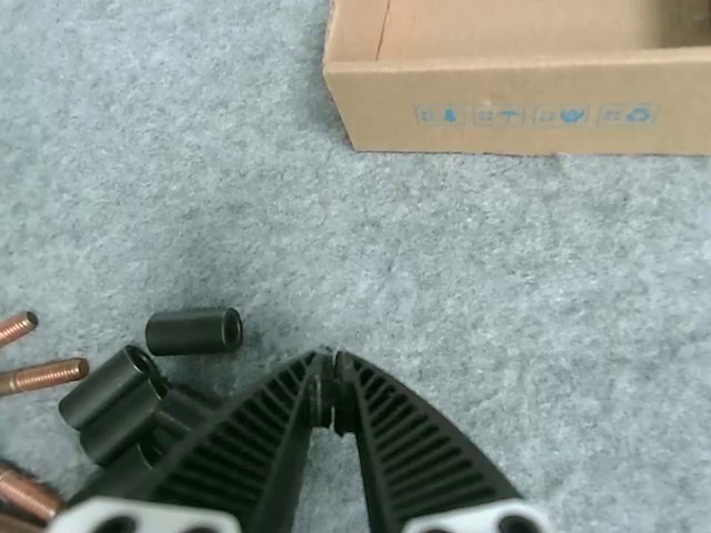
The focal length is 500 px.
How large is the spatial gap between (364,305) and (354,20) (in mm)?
120

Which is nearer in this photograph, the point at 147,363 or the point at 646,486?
the point at 646,486

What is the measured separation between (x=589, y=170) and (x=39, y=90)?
309 millimetres

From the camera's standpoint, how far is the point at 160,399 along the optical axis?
18.8 centimetres

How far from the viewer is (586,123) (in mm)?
187

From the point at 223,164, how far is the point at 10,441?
15.0 centimetres

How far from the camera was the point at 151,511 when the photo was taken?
0.072 meters

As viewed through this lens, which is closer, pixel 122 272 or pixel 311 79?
pixel 122 272

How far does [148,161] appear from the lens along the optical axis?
0.839 feet

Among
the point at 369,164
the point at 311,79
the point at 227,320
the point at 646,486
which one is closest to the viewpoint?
the point at 646,486

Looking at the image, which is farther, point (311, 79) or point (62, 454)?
point (311, 79)

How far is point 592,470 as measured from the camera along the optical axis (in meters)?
0.160

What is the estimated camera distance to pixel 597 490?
0.158m

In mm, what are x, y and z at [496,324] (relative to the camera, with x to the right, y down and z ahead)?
(47, 21, 185)

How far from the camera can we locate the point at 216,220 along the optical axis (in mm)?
231

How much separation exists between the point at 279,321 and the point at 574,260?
0.117 meters

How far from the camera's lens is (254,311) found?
0.683ft

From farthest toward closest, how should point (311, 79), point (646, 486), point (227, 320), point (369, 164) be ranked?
point (311, 79) → point (369, 164) → point (227, 320) → point (646, 486)

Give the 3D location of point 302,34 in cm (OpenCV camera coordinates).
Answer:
(-3.5, -12.4, 26.9)

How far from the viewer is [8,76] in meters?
0.313

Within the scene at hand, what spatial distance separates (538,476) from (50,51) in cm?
35.8

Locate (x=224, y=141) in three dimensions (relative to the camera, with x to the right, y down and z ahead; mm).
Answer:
(-71, -62, 250)

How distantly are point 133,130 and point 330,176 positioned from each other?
118 millimetres
